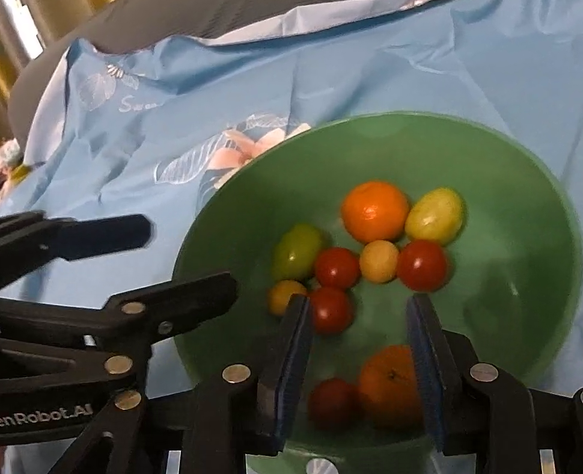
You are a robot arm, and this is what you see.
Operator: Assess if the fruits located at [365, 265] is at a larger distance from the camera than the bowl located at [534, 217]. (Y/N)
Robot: Y.
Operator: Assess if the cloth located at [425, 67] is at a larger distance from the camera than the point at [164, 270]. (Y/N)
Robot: Y.
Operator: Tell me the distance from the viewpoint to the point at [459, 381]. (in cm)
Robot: 7.3cm.
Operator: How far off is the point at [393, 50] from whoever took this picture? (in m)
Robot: 0.382m.
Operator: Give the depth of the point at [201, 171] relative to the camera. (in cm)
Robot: 36.4cm.
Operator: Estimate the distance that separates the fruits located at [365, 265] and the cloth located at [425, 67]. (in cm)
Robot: 28.4cm.
